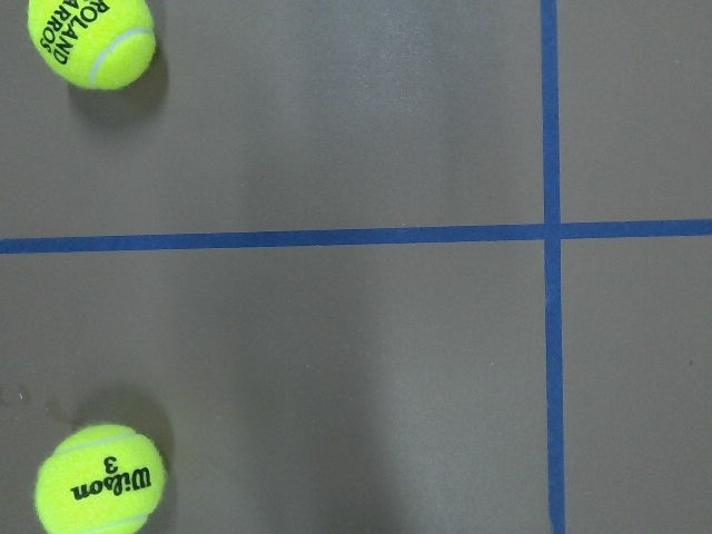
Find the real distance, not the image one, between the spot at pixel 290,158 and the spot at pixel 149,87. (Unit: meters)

0.106

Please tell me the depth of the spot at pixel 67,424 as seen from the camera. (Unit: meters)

0.347

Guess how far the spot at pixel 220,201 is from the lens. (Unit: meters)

0.338

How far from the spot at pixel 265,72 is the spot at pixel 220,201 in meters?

0.089

